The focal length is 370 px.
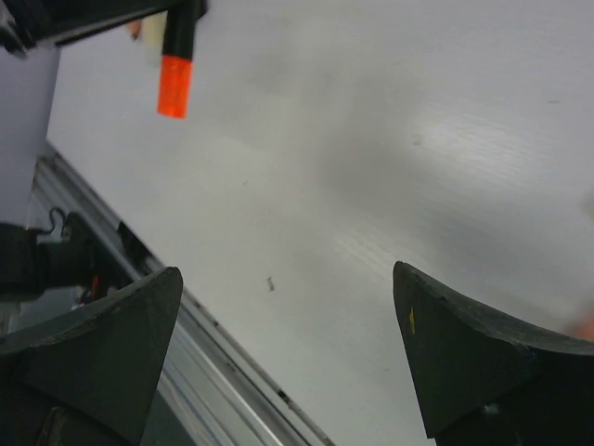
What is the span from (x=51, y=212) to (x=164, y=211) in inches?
12.78

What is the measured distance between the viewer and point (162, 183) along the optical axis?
41.3 centimetres

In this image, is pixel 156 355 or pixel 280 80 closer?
pixel 156 355

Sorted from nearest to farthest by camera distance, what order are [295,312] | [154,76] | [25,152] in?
1. [295,312]
2. [154,76]
3. [25,152]

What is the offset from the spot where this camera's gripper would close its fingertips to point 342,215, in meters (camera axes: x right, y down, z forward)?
(0.037, -0.027, 0.115)

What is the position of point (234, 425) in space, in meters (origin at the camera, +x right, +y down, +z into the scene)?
(-0.060, 0.185, 0.339)

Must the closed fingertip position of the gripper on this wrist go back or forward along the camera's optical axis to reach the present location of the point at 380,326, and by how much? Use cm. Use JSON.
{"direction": "forward", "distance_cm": 9.7}

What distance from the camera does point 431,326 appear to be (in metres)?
0.105

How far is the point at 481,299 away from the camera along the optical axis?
20.6 centimetres

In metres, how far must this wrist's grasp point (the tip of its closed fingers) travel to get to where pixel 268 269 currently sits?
0.163

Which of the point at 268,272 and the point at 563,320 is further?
the point at 268,272

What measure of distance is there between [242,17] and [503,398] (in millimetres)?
354

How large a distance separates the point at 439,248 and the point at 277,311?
143 millimetres

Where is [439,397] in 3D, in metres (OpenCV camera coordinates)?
(0.039, 0.047, 0.100)

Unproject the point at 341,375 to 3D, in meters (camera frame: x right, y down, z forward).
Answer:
(0.031, 0.109, 0.265)

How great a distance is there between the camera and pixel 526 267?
0.630 ft

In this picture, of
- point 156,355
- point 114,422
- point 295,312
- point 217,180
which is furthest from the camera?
point 217,180

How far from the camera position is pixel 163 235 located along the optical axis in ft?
1.351

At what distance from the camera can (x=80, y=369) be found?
0.266ft

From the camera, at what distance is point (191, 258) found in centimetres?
37.9

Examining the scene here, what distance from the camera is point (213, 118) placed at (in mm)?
357

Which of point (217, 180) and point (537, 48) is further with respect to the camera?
point (217, 180)

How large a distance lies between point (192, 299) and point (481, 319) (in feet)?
1.104

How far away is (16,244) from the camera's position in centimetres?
41.8

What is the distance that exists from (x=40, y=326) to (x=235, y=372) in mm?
276

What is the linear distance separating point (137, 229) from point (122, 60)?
0.726 ft

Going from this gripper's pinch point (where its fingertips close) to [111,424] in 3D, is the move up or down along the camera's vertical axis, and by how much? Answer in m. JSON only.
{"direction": "down", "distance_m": 0.032}
